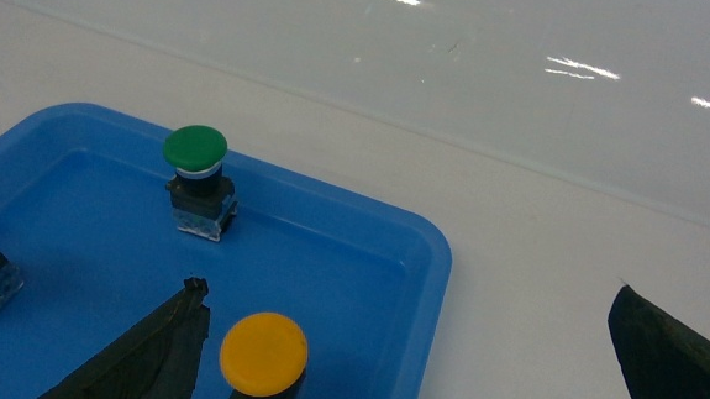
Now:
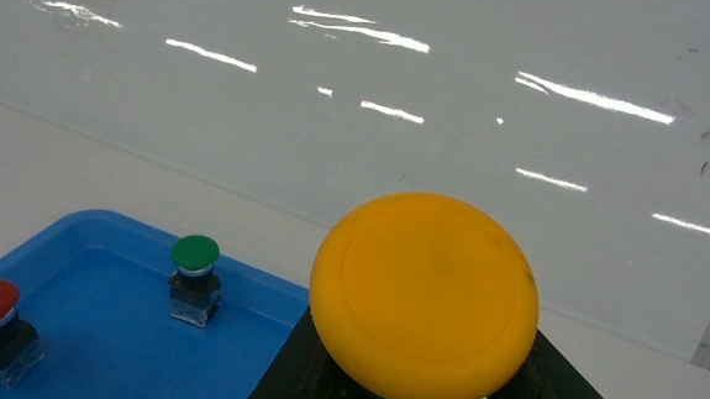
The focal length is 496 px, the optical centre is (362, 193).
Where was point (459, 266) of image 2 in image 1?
moved
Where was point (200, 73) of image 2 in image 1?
out of view
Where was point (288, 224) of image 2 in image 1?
[312, 112]
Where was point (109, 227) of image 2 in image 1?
[92, 125]
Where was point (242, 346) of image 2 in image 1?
[267, 262]
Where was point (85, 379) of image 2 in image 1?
[77, 311]
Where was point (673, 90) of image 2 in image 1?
out of view
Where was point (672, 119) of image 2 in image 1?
out of view
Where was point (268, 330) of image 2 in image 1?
[298, 241]
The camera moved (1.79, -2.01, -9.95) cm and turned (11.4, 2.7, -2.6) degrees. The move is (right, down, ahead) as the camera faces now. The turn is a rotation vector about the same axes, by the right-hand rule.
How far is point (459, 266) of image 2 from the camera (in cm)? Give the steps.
Match in image 1: it moved, so can't triangulate
Estimated depth ≈ 7.6 cm
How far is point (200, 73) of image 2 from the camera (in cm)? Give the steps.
Match in image 1: out of view, so can't triangulate
Estimated depth ≈ 60.1 cm
